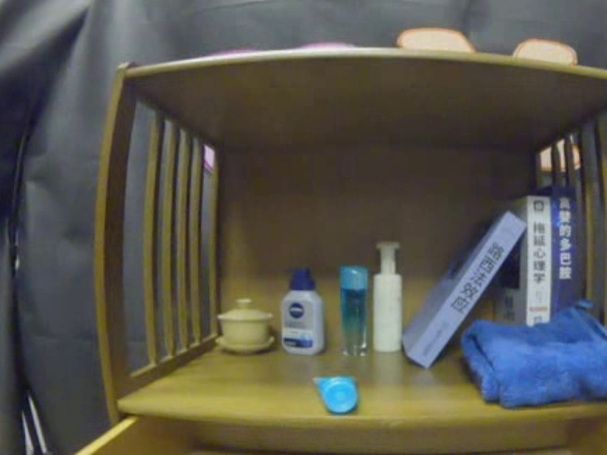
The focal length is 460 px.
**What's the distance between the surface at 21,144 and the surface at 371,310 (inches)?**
About 28.4 in

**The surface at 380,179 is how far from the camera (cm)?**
About 74.1 cm

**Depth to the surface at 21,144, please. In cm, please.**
About 71.7 cm

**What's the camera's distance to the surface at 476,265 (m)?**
About 0.543 m

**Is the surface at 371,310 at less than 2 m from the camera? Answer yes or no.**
Yes

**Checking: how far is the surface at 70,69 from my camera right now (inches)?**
About 30.2 in

